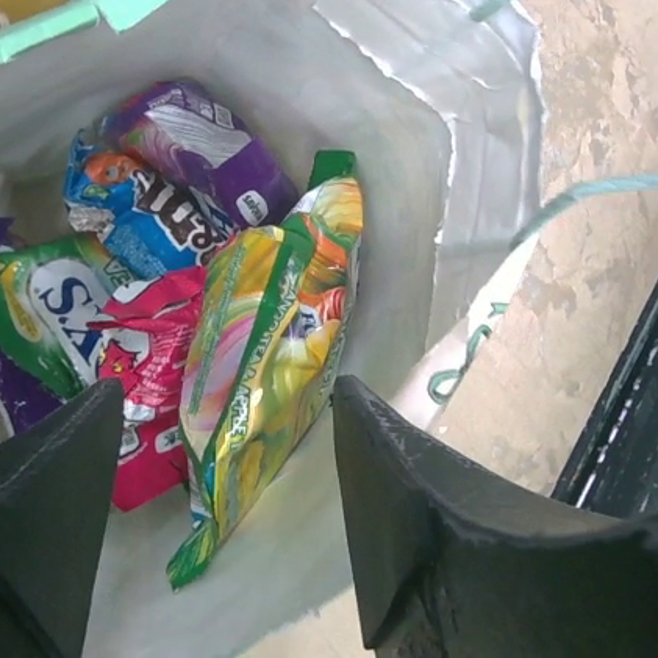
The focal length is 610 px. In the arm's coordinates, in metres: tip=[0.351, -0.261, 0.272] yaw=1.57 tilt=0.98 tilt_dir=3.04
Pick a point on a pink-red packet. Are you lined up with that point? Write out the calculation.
Pink-red packet: at (153, 314)
Going straight down, the gripper lands at: (213, 387)
Offset right in the picture ≈ -0.019 m
Offset up in the picture ≈ 0.024 m
Picture right, in the arm's axes = (cos(yaw), sin(yaw)) = (cos(1.57), sin(1.57)) = (0.001, 1.000)
Picture up, in the arm's axes = (-sin(yaw), cos(yaw)) = (-1.000, 0.001)
Move = offset right × picture right + offset up × picture up = -0.019 × (0.001, 1.000) + 0.024 × (-1.000, 0.001) = (-0.024, -0.019) m
Target = tip + move = (0.351, -0.261) + (-0.024, -0.019) = (0.327, -0.280) m
Length of the move = √((-0.024)² + (-0.019)²) = 0.031 m
Lined up (within 0.02 m)? 0.031 ≥ 0.02, so no
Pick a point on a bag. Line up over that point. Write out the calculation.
Bag: at (335, 32)
Going straight down, the gripper lands at: (213, 387)
Offset right in the picture ≈ 0.038 m
Offset up in the picture ≈ 0.116 m
Picture right, in the arm's axes = (cos(yaw), sin(yaw)) = (cos(1.57), sin(1.57)) = (0.001, 1.000)
Picture up, in the arm's axes = (-sin(yaw), cos(yaw)) = (-1.000, 0.001)
Move = offset right × picture right + offset up × picture up = 0.038 × (0.001, 1.000) + 0.116 × (-1.000, 0.001) = (-0.116, 0.038) m
Target = tip + move = (0.351, -0.261) + (-0.116, 0.038) = (0.235, -0.223) m
Length of the move = √((-0.116)² + 0.038²) = 0.122 m
Lined up before the move (within 0.02 m)? 0.122 ≥ 0.02, so no
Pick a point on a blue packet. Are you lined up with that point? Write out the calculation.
Blue packet: at (164, 228)
Going straight down, the gripper lands at: (213, 387)
Offset right in the picture ≈ -0.016 m
Offset up in the picture ≈ 0.061 m
Picture right, in the arm's axes = (cos(yaw), sin(yaw)) = (cos(1.57), sin(1.57)) = (0.001, 1.000)
Picture up, in the arm's axes = (-sin(yaw), cos(yaw)) = (-1.000, 0.001)
Move = offset right × picture right + offset up × picture up = -0.016 × (0.001, 1.000) + 0.061 × (-1.000, 0.001) = (-0.061, -0.016) m
Target = tip + move = (0.351, -0.261) + (-0.061, -0.016) = (0.290, -0.277) m
Length of the move = √((-0.061)² + (-0.016)²) = 0.063 m
Lined up (within 0.02 m)? 0.063 ≥ 0.02, so no
